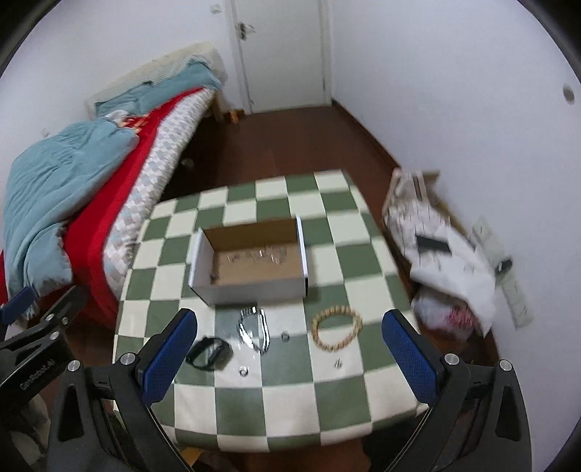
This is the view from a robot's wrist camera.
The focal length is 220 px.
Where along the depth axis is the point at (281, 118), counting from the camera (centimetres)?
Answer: Around 191 cm.
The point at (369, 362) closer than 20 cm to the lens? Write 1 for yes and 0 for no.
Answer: 0
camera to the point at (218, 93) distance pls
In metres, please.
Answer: Around 1.79 m.
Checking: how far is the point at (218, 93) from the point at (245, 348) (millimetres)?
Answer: Around 2343 mm.
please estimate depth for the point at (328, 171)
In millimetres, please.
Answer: Around 1312 mm.
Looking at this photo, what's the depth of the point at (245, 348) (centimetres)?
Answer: Around 32 cm.
